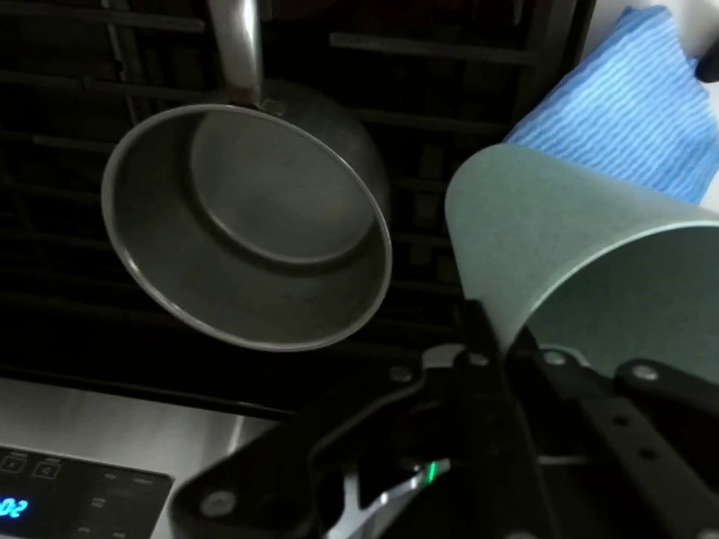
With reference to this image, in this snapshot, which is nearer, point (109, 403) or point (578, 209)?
point (578, 209)

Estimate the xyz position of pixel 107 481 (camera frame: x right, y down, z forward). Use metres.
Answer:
(-0.217, 0.184, 0.485)

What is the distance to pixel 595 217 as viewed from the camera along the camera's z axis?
147 mm

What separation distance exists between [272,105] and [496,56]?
0.150 m

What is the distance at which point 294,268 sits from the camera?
1.571ft

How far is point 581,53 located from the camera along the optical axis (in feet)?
1.202

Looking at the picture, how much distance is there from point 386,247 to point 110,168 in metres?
0.176

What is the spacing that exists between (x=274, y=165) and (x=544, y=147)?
0.201 metres

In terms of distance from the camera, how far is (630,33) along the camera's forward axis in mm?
324

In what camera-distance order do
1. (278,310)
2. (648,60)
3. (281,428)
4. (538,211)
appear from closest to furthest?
1. (281,428)
2. (538,211)
3. (648,60)
4. (278,310)

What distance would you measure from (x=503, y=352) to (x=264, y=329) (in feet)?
1.033

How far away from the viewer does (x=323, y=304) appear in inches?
17.33

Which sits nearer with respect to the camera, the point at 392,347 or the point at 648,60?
the point at 648,60

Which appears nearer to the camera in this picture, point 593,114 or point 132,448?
point 593,114

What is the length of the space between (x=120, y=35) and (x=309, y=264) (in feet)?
0.722

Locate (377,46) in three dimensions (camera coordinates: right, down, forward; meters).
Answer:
(0.012, -0.148, 0.365)

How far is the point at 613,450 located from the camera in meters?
0.088

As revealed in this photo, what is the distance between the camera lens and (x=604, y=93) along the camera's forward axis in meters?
0.345

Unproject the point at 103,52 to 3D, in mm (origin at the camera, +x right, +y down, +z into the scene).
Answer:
(-193, -165, 427)

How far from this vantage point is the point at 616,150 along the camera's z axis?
36.8 centimetres

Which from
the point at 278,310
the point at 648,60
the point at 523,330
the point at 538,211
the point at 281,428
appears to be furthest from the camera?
the point at 278,310

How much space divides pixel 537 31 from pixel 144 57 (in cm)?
27.8

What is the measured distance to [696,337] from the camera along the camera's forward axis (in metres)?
0.181
